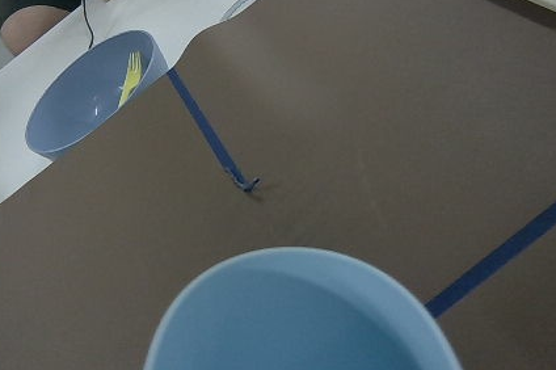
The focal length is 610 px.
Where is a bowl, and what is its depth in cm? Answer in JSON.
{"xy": [83, 99], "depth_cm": 79.3}
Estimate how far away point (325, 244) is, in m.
0.381
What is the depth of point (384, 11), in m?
0.507
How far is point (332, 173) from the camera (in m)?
0.418
